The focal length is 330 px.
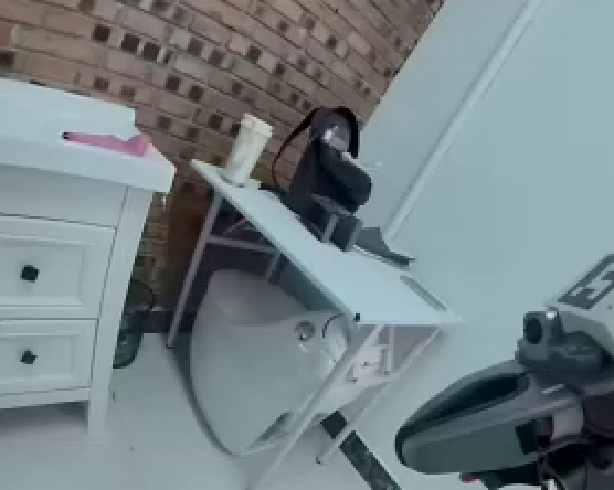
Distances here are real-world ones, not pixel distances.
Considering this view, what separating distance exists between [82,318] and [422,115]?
1.59 m

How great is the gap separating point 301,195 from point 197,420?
864 mm

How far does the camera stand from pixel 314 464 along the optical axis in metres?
1.07

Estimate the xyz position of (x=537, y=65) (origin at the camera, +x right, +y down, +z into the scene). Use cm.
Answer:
(98.8, -87.0, 130.7)

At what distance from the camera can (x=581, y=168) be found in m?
1.09

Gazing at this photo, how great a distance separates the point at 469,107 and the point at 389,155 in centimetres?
42.4

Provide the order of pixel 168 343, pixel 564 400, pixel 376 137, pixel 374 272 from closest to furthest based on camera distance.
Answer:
pixel 564 400 → pixel 374 272 → pixel 168 343 → pixel 376 137

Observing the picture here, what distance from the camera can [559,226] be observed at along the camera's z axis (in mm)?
1091

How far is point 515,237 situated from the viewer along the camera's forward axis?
46.62 inches

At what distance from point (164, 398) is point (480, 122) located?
1709 millimetres

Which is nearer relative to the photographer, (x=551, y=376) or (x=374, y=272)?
(x=551, y=376)

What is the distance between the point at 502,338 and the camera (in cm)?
109.4

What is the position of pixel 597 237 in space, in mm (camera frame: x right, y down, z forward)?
(1036, -96, 996)

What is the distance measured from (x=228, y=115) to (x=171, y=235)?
53.5 cm

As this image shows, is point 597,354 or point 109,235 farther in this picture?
point 109,235

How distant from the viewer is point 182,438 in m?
0.93

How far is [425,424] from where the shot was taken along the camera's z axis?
0.16 metres

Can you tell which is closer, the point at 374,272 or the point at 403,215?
the point at 374,272

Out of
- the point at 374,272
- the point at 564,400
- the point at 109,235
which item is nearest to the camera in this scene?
the point at 564,400

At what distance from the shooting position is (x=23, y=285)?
56.4 cm

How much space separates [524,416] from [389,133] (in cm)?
168.6

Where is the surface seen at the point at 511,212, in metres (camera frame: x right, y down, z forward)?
(0.791, -0.162, 1.218)

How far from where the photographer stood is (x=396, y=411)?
3.938 feet
